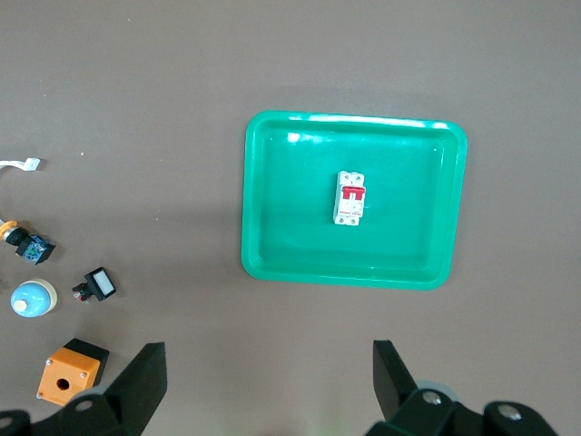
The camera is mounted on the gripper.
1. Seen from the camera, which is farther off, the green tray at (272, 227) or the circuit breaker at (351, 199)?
Ranking the green tray at (272, 227) and the circuit breaker at (351, 199) by depth, the farther comes out as the green tray.
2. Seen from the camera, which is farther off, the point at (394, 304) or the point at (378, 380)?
Ranking the point at (394, 304) and the point at (378, 380) by depth, the farther comes out as the point at (394, 304).
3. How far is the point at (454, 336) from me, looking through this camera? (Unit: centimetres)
The point at (454, 336) sits 59.8 cm from the camera.
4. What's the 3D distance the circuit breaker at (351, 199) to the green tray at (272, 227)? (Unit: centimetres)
The distance of the circuit breaker at (351, 199) from the green tray at (272, 227) is about 14.5 cm.
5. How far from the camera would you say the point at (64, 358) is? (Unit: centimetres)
From the viewpoint of this photo, the point at (64, 358) is 56.5 cm away.
